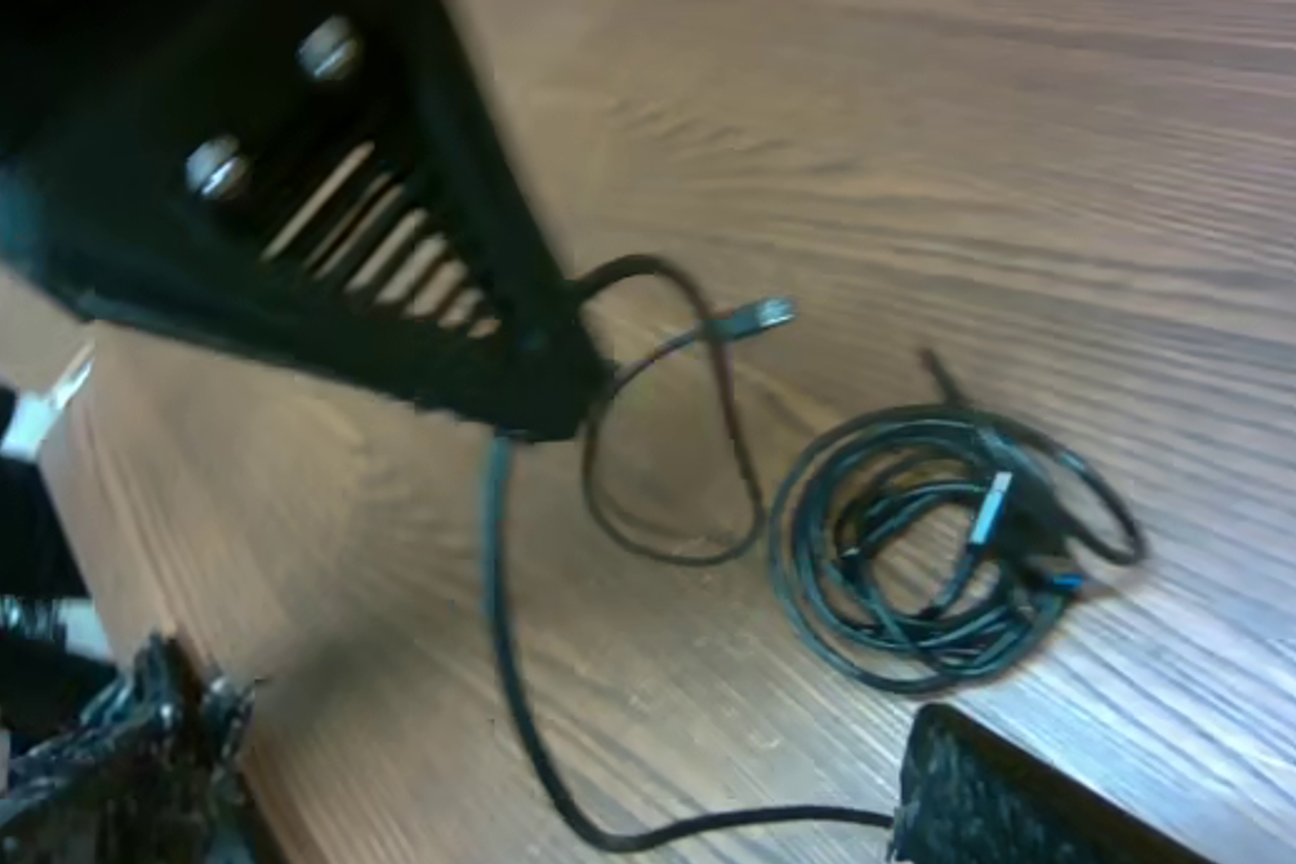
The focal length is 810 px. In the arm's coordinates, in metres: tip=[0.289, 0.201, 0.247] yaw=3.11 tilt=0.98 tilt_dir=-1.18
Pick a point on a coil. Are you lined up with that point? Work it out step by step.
Coil: pixel (947, 550)
Where the gripper would land if it went straight down: (932, 798)
Error right in the image ≈ 0.020 m
Error up in the image ≈ 0.091 m
Image right, in the arm's axes = (cos(yaw), sin(yaw)) = (cos(3.11), sin(3.11)) = (-1.000, 0.032)
Image up, in the arm's axes = (-sin(yaw), cos(yaw)) = (-0.032, -1.000)
Move = error right × image right + error up × image up = 0.020 × (-1.000, 0.032) + 0.091 × (-0.032, -1.000) = (-0.023, -0.090) m
Target = tip + move = (0.289, 0.201) + (-0.023, -0.090) = (0.266, 0.111) m
Length of the move = √((-0.023)² + (-0.090)²) = 0.093 m
Lined up (within 0.02 m)? 0.093 ≥ 0.02, so no
